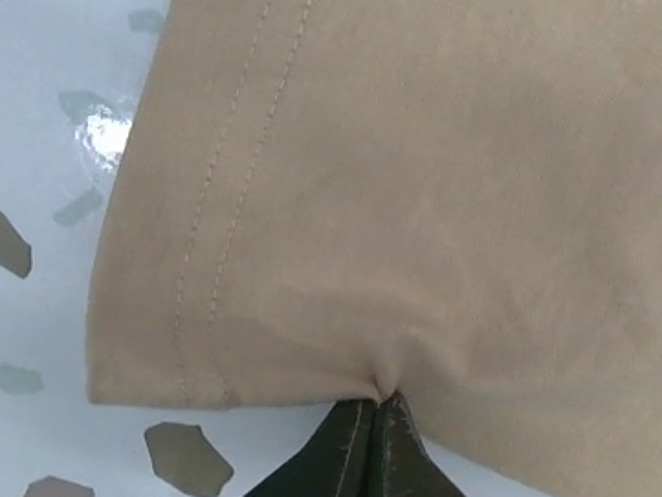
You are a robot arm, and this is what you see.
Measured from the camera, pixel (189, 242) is 143 millimetres away.
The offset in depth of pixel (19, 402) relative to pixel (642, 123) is 27 millimetres.
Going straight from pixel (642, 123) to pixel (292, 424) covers 93 millimetres.
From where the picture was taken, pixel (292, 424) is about 152 millimetres away.
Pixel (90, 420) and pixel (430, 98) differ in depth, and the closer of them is pixel (430, 98).
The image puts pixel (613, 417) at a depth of 146 millimetres.
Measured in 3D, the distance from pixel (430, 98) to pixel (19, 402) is 105 millimetres.
